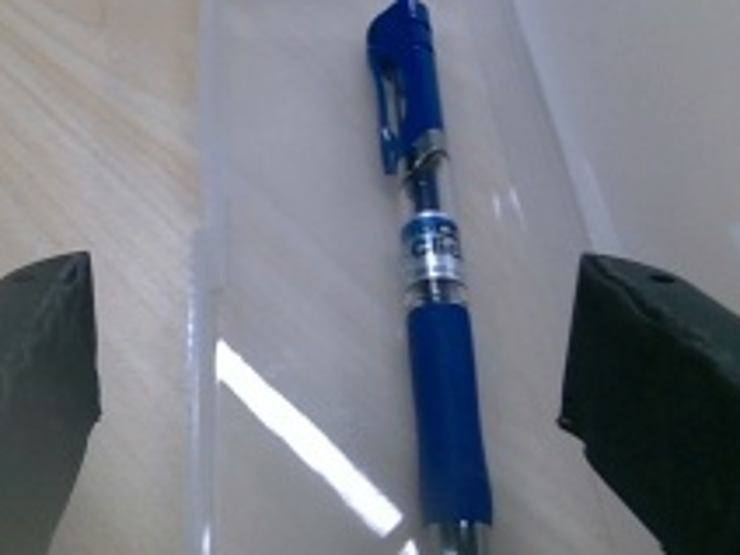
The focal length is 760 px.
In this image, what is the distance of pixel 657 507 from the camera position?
0.09m

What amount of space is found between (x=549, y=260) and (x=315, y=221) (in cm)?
4.9

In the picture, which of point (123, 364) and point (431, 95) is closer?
point (123, 364)

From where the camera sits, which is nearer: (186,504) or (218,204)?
(186,504)

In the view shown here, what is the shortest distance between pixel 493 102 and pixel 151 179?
0.275 ft

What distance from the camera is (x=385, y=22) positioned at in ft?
0.61

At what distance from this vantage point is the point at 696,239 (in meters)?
0.16

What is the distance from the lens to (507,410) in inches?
5.72

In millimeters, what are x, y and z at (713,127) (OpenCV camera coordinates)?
(70, -31, 165)

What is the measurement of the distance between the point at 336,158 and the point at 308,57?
35 mm

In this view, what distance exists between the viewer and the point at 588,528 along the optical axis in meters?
0.14

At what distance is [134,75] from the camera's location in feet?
0.61

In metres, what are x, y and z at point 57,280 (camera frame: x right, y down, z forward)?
(-0.037, 0.000, 0.086)

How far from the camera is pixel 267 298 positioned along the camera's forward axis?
0.15 metres

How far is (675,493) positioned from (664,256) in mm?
91

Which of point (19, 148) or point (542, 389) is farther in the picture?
point (19, 148)

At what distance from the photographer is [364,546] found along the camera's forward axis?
129 millimetres
